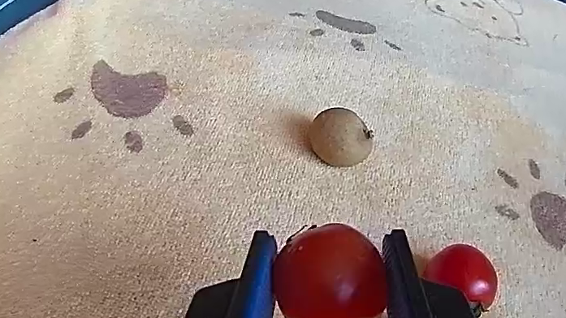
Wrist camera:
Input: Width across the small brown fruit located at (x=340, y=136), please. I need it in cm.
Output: 2.8 cm.
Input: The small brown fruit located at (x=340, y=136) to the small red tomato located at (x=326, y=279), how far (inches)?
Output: 4.6 in.
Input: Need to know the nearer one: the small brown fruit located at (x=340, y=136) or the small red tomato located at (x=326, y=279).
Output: The small red tomato.
